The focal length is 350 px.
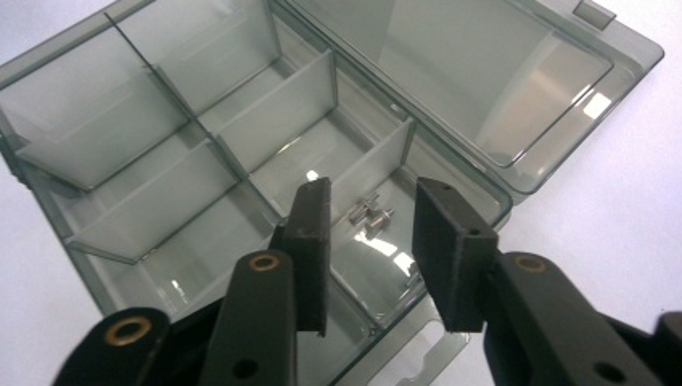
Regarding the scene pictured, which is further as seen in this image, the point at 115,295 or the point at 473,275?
the point at 115,295

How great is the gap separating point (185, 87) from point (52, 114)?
8.0 cm

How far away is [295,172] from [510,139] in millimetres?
110

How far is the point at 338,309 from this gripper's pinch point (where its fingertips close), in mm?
57

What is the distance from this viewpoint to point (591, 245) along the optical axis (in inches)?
6.14

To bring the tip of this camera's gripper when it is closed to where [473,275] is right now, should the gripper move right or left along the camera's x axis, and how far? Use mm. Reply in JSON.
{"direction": "right", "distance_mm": 20}

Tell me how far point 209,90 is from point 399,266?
13.1 centimetres

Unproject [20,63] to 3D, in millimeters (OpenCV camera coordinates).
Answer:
(-146, -59, 158)

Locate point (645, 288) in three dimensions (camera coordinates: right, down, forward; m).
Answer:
(0.130, 0.041, 0.148)

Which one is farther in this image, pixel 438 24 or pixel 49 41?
pixel 438 24

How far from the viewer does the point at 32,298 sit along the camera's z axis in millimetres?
159

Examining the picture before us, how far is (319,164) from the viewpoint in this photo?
0.175 metres

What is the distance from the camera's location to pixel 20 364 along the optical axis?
149mm

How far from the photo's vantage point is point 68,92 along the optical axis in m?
0.191

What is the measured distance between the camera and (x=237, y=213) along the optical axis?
167mm

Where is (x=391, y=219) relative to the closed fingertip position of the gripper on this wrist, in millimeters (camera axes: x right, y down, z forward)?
(15, 6, 51)

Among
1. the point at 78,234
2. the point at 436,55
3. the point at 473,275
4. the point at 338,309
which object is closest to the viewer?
the point at 473,275

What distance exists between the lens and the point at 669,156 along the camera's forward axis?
17.0 centimetres

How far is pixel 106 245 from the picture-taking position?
137mm

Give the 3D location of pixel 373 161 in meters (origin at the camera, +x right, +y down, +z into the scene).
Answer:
(0.013, -0.012, 0.140)

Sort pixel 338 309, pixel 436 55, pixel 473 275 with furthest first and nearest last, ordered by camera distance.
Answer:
pixel 436 55, pixel 338 309, pixel 473 275

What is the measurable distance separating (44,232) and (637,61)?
31.9 cm

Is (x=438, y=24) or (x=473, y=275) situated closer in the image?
(x=473, y=275)

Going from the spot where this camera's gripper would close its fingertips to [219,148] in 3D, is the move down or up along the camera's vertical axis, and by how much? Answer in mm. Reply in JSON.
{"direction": "up", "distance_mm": 24}

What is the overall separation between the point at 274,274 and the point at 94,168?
148 millimetres

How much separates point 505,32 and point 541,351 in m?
0.202

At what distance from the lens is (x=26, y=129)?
0.160 meters
